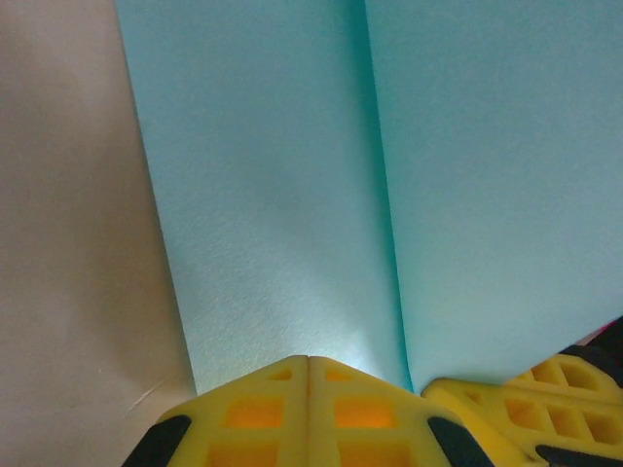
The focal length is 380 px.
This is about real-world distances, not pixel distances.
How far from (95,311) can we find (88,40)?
4.4cm

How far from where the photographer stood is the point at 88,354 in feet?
0.229

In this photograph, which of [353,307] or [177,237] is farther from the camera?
[353,307]

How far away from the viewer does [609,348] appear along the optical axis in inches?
6.33

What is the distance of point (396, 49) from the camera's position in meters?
0.088

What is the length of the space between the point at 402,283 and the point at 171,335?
78 millimetres

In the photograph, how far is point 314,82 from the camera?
81 millimetres

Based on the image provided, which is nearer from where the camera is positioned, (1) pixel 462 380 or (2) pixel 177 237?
(2) pixel 177 237

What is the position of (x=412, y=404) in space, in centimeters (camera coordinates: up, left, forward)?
(-3.0, -1.9, 6.8)

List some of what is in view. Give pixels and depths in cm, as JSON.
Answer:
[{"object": "paper", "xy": [283, 195], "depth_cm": 8.6}]

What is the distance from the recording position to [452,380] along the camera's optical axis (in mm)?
138

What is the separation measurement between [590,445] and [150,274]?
0.445 ft

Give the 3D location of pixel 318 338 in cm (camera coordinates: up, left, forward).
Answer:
(-3.0, -0.4, 11.2)

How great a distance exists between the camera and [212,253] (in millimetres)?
80

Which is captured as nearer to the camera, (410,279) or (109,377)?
(109,377)

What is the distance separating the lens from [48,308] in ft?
0.207

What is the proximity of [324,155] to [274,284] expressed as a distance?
0.033 metres

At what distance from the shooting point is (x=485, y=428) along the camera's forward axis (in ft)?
0.399
